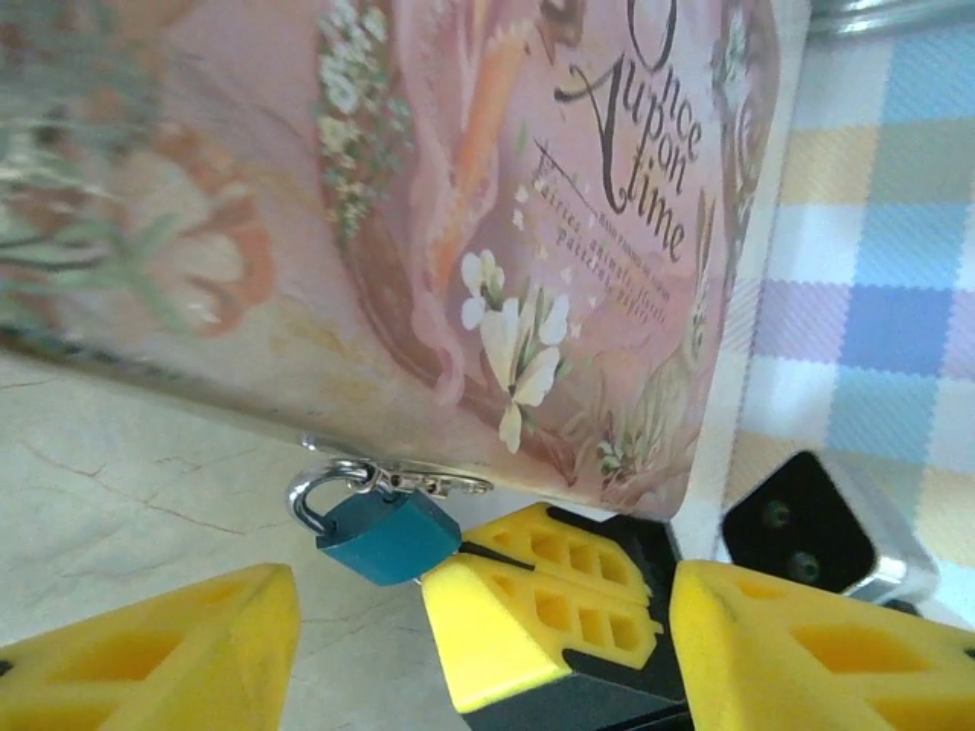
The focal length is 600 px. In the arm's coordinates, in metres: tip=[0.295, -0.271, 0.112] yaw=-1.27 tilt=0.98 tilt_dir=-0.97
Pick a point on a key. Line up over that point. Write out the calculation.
Key: at (498, 558)
Going straight down, the gripper lands at: (170, 470)
Gap right in the picture ≈ 0.047 m
Gap up in the picture ≈ -0.025 m
Picture right, in the arm's axes = (cos(yaw), sin(yaw)) = (cos(-1.27), sin(-1.27)) = (0.296, -0.955)
Picture up, in the arm's axes = (-sin(yaw), cos(yaw)) = (0.955, 0.296)
Move = gap right × picture right + gap up × picture up = 0.047 × (0.296, -0.955) + (-0.025) × (0.955, 0.296) = (-0.010, -0.052) m
Target = tip + move = (0.295, -0.271) + (-0.010, -0.052) = (0.285, -0.323) m
Distance to move = √((-0.010)² + (-0.052)²) = 0.053 m
Lined up before moving (within 0.02 m)? 0.053 ≥ 0.02, so no
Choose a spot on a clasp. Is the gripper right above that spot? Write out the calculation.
Clasp: at (436, 485)
Going straight down, the gripper lands at: (170, 470)
Gap right in the picture ≈ 0.005 m
Gap up in the picture ≈ 0.013 m, after correcting for the viewing angle (in raw pixels, the point is below the landing spot)
Picture right, in the arm's axes = (cos(yaw), sin(yaw)) = (cos(-1.27), sin(-1.27)) = (0.296, -0.955)
Picture up, in the arm's axes = (-sin(yaw), cos(yaw)) = (0.955, 0.296)
Move = gap right × picture right + gap up × picture up = 0.005 × (0.296, -0.955) + 0.013 × (0.955, 0.296) = (0.014, -0.001) m
Target = tip + move = (0.295, -0.271) + (0.014, -0.001) = (0.309, -0.272) m
Distance to move = √(0.014² + (-0.001)²) = 0.014 m
Lined up (within 0.02 m)? 0.014 < 0.02, so yes
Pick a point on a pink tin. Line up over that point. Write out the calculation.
Pink tin: at (503, 197)
Going straight down, the gripper lands at: (170, 470)
Gap right in the picture ≈ 0.015 m
Gap up in the picture ≈ 0.060 m
Picture right, in the arm's axes = (cos(yaw), sin(yaw)) = (cos(-1.27), sin(-1.27)) = (0.296, -0.955)
Picture up, in the arm's axes = (-sin(yaw), cos(yaw)) = (0.955, 0.296)
Move = gap right × picture right + gap up × picture up = 0.015 × (0.296, -0.955) + 0.060 × (0.955, 0.296) = (0.062, 0.003) m
Target = tip + move = (0.295, -0.271) + (0.062, 0.003) = (0.357, -0.268) m
Distance to move = √(0.062² + 0.003²) = 0.062 m
Lined up before moving (within 0.02 m)? 0.062 ≥ 0.02, so no
